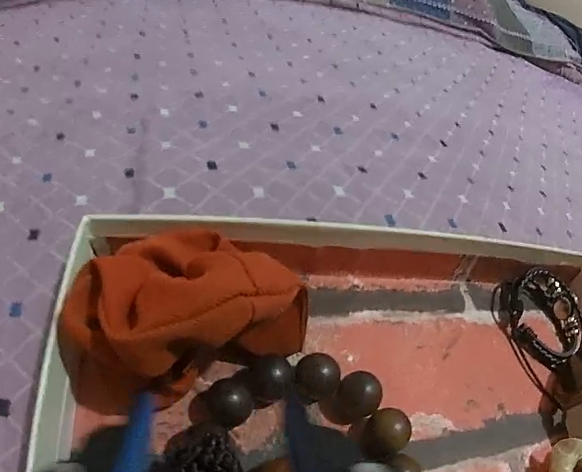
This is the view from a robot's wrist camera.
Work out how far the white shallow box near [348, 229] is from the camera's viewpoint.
0.203 m.
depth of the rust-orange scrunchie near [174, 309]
0.115 m.
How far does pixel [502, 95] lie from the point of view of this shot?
0.575 m.
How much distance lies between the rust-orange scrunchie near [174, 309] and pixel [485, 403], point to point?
0.167 m.
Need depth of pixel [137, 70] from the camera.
0.360 m.
